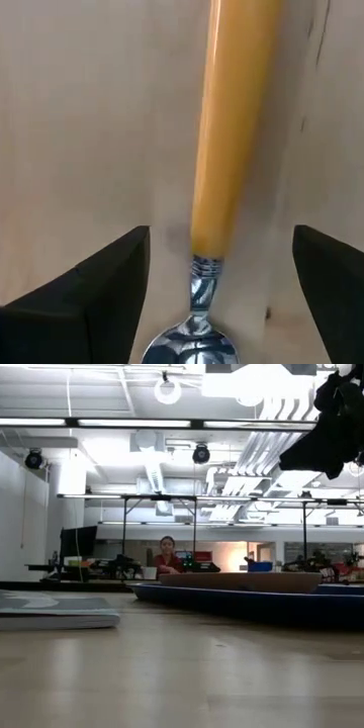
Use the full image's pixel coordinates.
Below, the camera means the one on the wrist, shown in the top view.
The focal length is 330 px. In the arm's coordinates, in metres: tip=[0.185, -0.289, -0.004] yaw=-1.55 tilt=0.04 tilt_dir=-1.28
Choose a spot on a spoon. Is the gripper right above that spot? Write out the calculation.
Spoon: at (224, 173)
Spot straight below the gripper: (224, 230)
Offset right in the picture: about 0.000 m
Offset up in the picture: about 0.021 m
Picture right, in the arm's axes = (cos(yaw), sin(yaw)) = (cos(-1.55), sin(-1.55)) = (0.021, -1.000)
Picture up, in the arm's axes = (-sin(yaw), cos(yaw)) = (1.000, 0.021)
Move = offset right * picture right + offset up * picture up = 0.000 * (0.021, -1.000) + 0.021 * (1.000, 0.021) = (0.021, 0.000) m
New position = tip + move = (0.185, -0.289) + (0.021, 0.000) = (0.206, -0.289) m
Length of the move = sqrt(0.021^2 + 0.000^2) = 0.021 m
Lined up (within 0.02 m)? 0.021 >= 0.02, so no
